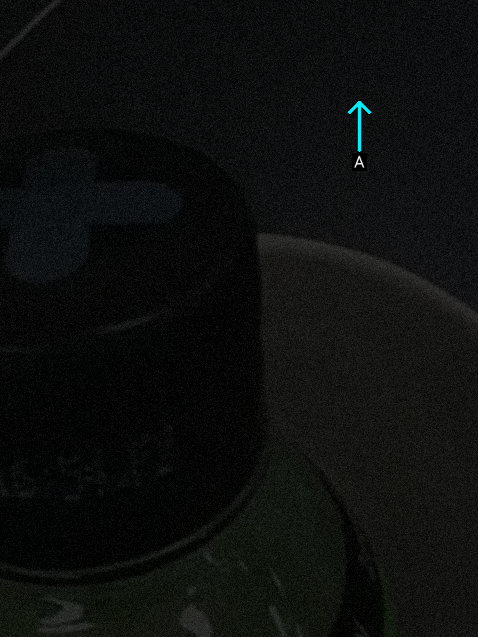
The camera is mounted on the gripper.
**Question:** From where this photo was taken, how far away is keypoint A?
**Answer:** Close to 4.5ft.

